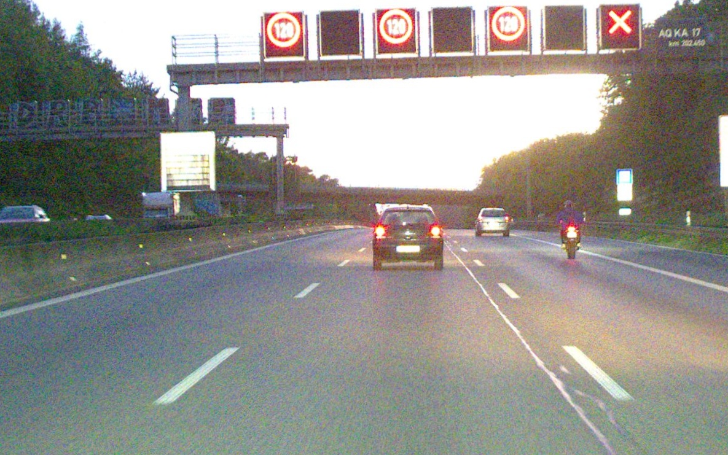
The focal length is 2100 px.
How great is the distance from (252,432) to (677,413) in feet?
10.7

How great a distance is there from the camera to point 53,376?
18592 mm

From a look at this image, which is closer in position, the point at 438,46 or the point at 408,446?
the point at 408,446

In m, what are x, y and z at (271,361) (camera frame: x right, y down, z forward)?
(-0.88, 1.27, 20.21)

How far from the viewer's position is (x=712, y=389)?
17.2 metres

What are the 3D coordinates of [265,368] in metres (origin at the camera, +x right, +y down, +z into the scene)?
(-0.90, 1.28, 19.27)

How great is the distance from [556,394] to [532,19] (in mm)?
55215

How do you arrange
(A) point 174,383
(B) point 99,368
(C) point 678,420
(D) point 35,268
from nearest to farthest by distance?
1. (C) point 678,420
2. (A) point 174,383
3. (B) point 99,368
4. (D) point 35,268

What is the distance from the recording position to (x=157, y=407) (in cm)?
1570

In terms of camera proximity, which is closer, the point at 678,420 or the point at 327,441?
the point at 327,441

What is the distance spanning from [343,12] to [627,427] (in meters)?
57.5

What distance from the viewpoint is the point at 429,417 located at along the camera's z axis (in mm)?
14984

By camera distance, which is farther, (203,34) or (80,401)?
(203,34)

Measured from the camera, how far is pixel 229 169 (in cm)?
7148

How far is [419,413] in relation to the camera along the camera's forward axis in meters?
15.2

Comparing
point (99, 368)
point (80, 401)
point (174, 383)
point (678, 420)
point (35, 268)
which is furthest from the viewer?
point (35, 268)

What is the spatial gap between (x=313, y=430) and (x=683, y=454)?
2629 mm

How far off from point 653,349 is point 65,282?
621 inches

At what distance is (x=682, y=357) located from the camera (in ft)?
68.1

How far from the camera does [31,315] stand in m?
28.0

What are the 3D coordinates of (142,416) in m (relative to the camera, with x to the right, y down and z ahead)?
(-1.58, 1.34, 15.07)

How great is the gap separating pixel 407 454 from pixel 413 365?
6769 millimetres

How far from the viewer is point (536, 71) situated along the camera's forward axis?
7170 cm
